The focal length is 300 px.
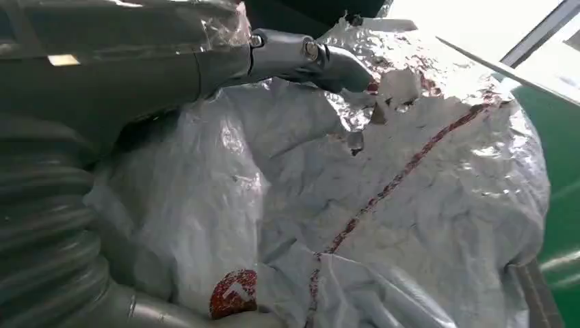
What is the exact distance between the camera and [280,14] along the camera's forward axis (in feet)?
0.855

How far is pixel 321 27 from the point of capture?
27.2cm

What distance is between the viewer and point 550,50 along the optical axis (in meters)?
1.562

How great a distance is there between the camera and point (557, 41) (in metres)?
1.525
